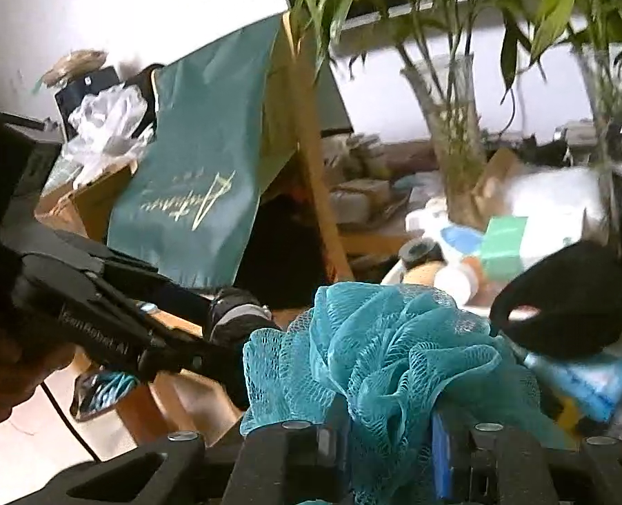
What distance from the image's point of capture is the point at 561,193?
0.667 metres

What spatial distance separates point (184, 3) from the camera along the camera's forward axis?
1627 millimetres

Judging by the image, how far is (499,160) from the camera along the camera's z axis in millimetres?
784

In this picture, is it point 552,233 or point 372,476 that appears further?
point 552,233

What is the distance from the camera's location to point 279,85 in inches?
37.76

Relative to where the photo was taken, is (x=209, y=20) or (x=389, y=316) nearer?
(x=389, y=316)

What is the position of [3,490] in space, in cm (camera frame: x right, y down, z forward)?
(-112.3, 79.9, 145.0)

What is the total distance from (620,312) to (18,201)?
1.649ft

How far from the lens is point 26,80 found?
105.01 inches

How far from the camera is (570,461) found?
7.5 cm

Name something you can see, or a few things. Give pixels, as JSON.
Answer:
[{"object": "teal mesh bath pouf", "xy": [392, 347]}]

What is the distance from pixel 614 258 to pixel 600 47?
0.849ft

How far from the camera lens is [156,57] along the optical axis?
186.0 cm

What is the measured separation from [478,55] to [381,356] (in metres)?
1.261

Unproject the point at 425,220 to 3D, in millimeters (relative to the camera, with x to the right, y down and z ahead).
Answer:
(192, -55, 856)

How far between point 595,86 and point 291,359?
23.30 inches

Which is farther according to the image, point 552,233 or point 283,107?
point 283,107

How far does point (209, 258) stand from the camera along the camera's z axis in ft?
2.986
